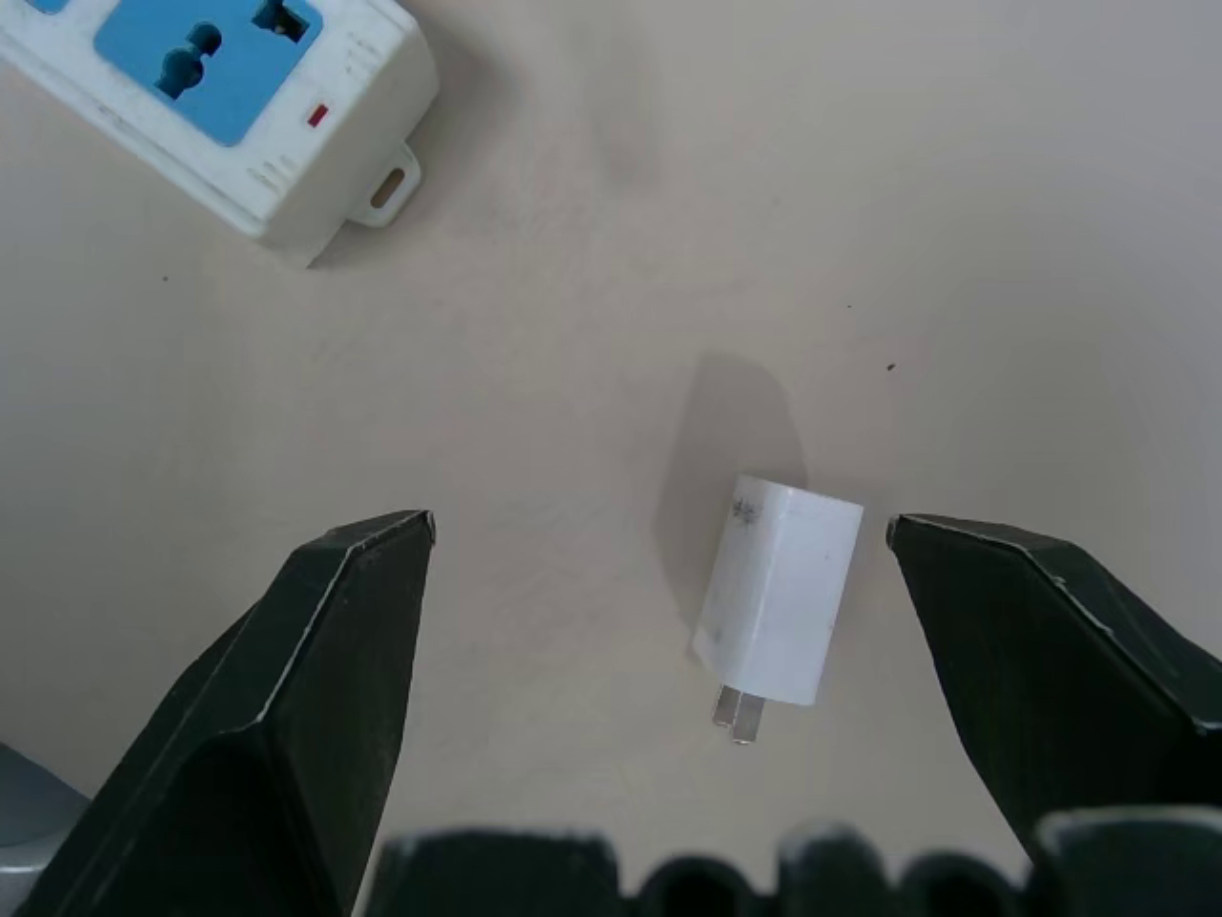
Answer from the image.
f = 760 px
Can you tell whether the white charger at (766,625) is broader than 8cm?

No

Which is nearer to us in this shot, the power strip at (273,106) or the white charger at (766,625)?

The power strip

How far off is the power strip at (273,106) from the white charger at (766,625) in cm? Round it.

15cm

